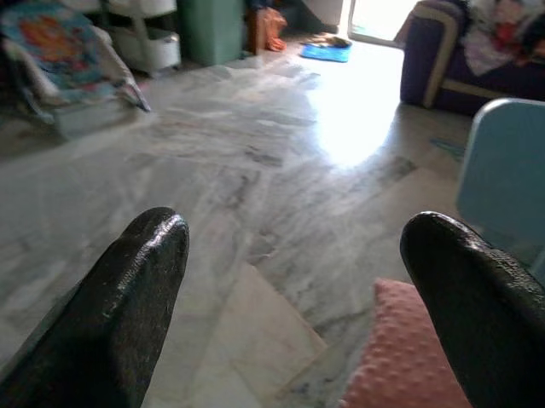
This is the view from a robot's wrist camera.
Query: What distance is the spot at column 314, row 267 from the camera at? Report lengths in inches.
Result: About 41.0 inches.
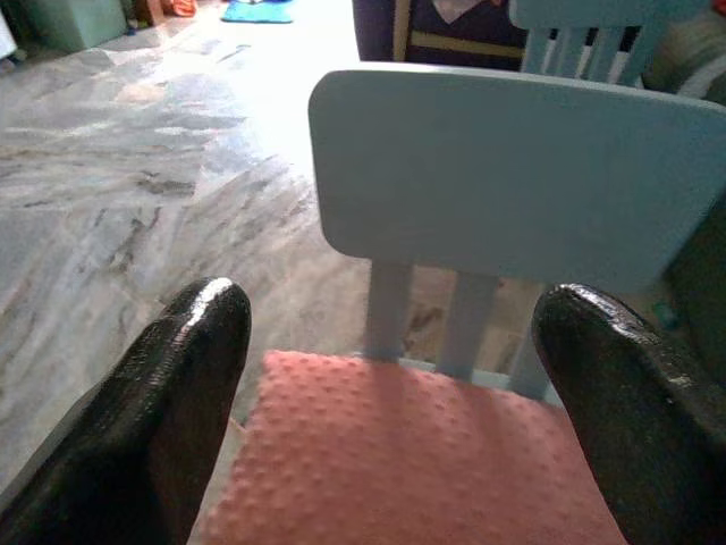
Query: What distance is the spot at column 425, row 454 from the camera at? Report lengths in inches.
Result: About 16.9 inches.
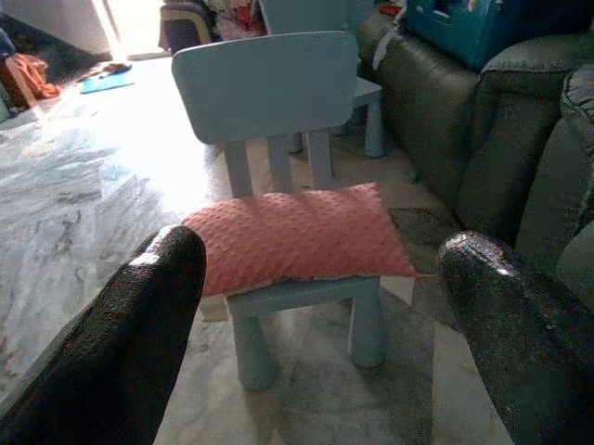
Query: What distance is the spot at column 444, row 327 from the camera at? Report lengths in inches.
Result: About 37.4 inches.
